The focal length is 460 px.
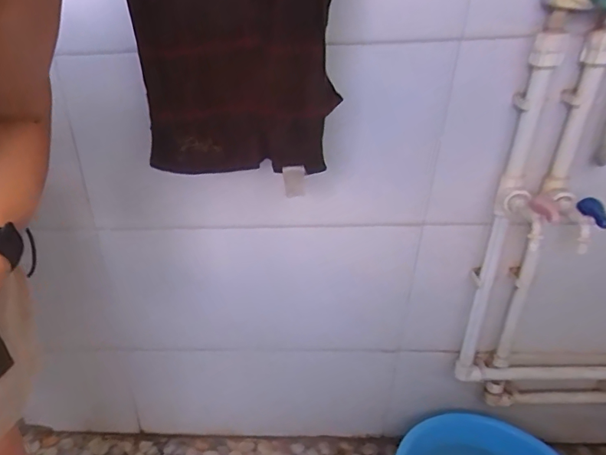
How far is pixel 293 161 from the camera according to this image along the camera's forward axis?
0.644 m

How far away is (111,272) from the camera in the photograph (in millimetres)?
990

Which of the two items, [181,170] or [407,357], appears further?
[407,357]

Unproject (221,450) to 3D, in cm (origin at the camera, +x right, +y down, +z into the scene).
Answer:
(-20.4, 55.4, 108.2)

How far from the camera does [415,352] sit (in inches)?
40.46

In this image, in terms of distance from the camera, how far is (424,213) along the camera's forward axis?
0.860 metres

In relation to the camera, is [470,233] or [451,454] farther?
[451,454]

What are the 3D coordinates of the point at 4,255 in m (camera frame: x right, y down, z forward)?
(-0.230, 0.021, 0.323)

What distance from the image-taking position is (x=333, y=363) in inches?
44.22

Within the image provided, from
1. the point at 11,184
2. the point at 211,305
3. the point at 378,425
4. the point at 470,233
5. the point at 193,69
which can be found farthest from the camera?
the point at 378,425

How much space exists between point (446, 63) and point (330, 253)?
39.1cm

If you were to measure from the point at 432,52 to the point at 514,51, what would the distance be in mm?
106

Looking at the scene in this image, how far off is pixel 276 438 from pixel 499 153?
823 millimetres

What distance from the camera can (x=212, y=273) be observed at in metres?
1.009

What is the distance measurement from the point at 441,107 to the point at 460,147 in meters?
0.070

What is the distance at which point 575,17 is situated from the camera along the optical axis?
0.671 metres

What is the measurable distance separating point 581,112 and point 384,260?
1.231ft

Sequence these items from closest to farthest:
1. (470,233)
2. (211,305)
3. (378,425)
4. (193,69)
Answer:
(193,69) → (470,233) → (211,305) → (378,425)

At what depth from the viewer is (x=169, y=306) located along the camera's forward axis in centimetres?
102.0

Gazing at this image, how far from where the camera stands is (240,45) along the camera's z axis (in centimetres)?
58.8

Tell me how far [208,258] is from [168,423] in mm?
469

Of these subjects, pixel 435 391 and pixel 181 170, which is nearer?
pixel 181 170

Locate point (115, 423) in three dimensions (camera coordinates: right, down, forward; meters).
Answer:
(-0.492, 0.515, 1.112)
